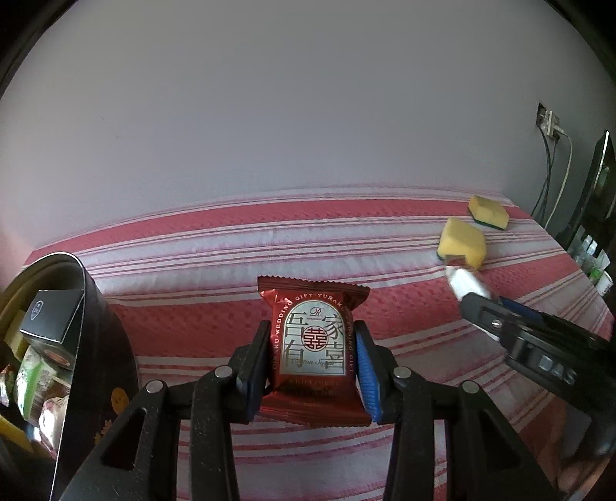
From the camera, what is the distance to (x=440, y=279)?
215 millimetres

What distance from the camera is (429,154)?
0.349 meters

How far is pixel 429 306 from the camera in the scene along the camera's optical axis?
0.191 m

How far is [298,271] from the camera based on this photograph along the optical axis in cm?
22.1

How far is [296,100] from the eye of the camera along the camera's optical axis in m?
0.260

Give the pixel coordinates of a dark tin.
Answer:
(90,339)

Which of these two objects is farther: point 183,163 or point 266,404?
point 183,163

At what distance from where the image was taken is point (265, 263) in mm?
228

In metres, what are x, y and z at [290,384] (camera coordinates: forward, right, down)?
(0.085, -0.008, 0.047)

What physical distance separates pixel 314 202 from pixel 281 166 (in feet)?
0.241

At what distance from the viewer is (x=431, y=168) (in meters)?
0.370

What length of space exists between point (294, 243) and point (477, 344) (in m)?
0.207

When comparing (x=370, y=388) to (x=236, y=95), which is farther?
(x=236, y=95)

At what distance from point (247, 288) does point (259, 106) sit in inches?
9.21

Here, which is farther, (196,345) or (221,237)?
(221,237)

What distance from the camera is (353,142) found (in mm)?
317

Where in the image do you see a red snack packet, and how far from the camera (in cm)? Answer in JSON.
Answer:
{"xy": [314, 348], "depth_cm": 9.3}

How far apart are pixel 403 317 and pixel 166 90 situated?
37.7 cm

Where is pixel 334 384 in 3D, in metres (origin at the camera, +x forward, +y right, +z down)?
(0.085, 0.010, 0.048)
